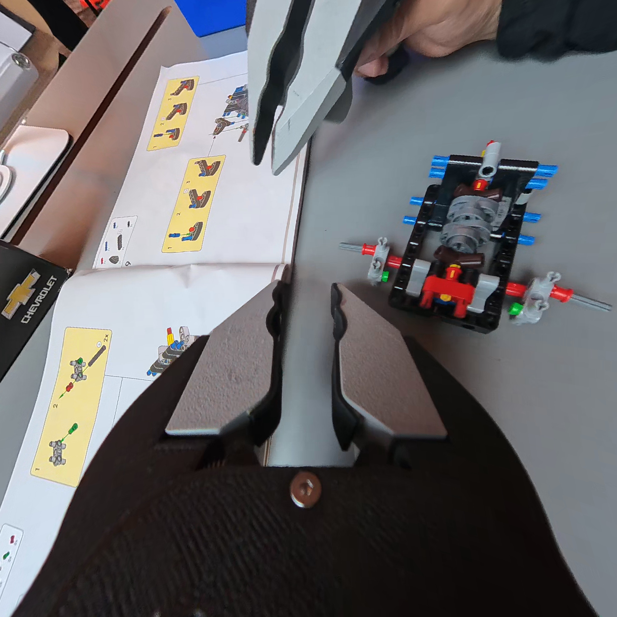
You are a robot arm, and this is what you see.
Looking through the camera, the grey tabletop seen at [533, 386] is about 130 mm away.
The estimated depth of the open white instruction booklet seen at [213, 207] from the camera is 219 mm.
Point [135, 73] lies at roughly 338 mm from the camera.
Measured point to point, the grey tabletop seen at [533, 386] and the open white instruction booklet seen at [213, 207] are 247 mm apart.
In this photo, of point [95, 297] and point [221, 14], the one closer to the camera is point [95, 297].
Point [145, 85] is at a depth of 322 mm.
Point [608, 570] appears at a camera distance of 105 mm.
